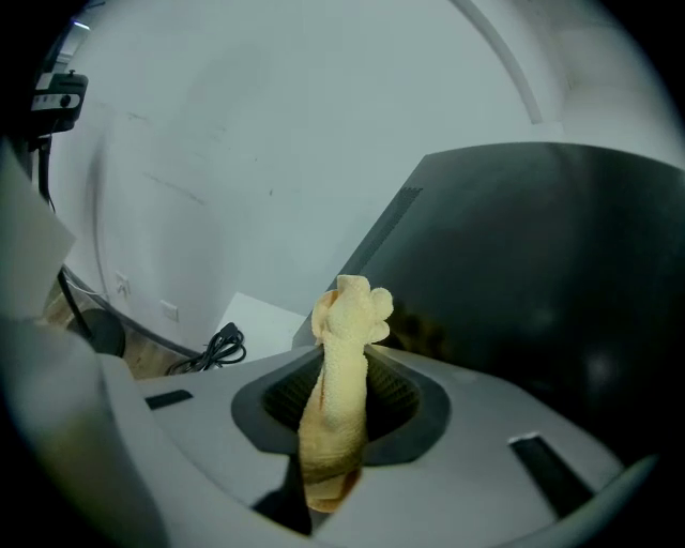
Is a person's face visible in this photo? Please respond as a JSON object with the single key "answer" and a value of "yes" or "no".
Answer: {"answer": "no"}
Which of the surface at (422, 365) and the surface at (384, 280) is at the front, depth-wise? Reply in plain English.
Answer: The surface at (422, 365) is closest.
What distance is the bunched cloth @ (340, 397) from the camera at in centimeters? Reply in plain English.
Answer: Looks like 8.1 cm.
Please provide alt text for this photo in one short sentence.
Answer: A gripper camera view shows a bunched yellow cloth in front of a large dark object and a white wall.
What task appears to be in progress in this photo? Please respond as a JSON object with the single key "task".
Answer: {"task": "holding or moving a piece of cloth with the gripper"}
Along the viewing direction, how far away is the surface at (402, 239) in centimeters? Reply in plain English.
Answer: Close to 17.1 cm.
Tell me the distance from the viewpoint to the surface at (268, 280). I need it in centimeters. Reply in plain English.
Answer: Roughly 50.9 cm.
